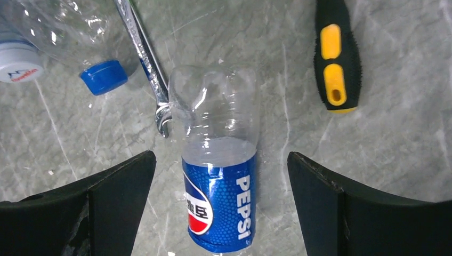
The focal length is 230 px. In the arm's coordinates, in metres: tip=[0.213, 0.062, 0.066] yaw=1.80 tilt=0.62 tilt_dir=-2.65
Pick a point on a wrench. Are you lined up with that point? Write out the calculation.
Wrench: at (129, 18)
Going straight down, the gripper lands at: (223, 151)
Gap right in the image: about -0.089 m
Gap up in the image: about 0.094 m
Image right, in the arm's axes = (cos(yaw), sin(yaw)) = (cos(1.80), sin(1.80)) = (-0.227, 0.974)
Image up, in the arm's axes = (-sin(yaw), cos(yaw)) = (-0.974, -0.227)
Move = gap right * image right + gap up * image up = -0.089 * (-0.227, 0.974) + 0.094 * (-0.974, -0.227) = (-0.071, -0.108) m
New position = tip + move = (0.213, 0.062) + (-0.071, -0.108) = (0.142, -0.046) m
Distance to move = sqrt((-0.071)^2 + (-0.108)^2) = 0.129 m
Lined up (within 0.02 m)? 0.129 >= 0.02, so no
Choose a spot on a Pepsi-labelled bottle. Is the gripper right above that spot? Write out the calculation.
Pepsi-labelled bottle: at (214, 92)
Going straight down, the gripper lands at: (223, 151)
Gap right in the image: about -0.019 m
Gap up in the image: about 0.033 m
Image right, in the arm's axes = (cos(yaw), sin(yaw)) = (cos(1.80), sin(1.80)) = (-0.227, 0.974)
Image up, in the arm's axes = (-sin(yaw), cos(yaw)) = (-0.974, -0.227)
Move = gap right * image right + gap up * image up = -0.019 * (-0.227, 0.974) + 0.033 * (-0.974, -0.227) = (-0.028, -0.026) m
New position = tip + move = (0.213, 0.062) + (-0.028, -0.026) = (0.185, 0.036) m
Distance to move = sqrt((-0.028)^2 + (-0.026)^2) = 0.038 m
Lined up (within 0.02 m)? 0.038 >= 0.02, so no
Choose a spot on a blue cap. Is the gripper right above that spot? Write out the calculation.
Blue cap: at (104, 77)
Going straight down, the gripper lands at: (223, 151)
Gap right in the image: about -0.096 m
Gap up in the image: about 0.048 m
Image right, in the arm's axes = (cos(yaw), sin(yaw)) = (cos(1.80), sin(1.80)) = (-0.227, 0.974)
Image up, in the arm's axes = (-sin(yaw), cos(yaw)) = (-0.974, -0.227)
Move = gap right * image right + gap up * image up = -0.096 * (-0.227, 0.974) + 0.048 * (-0.974, -0.227) = (-0.025, -0.104) m
New position = tip + move = (0.213, 0.062) + (-0.025, -0.104) = (0.188, -0.042) m
Distance to move = sqrt((-0.025)^2 + (-0.104)^2) = 0.107 m
Lined up (within 0.02 m)? 0.107 >= 0.02, so no
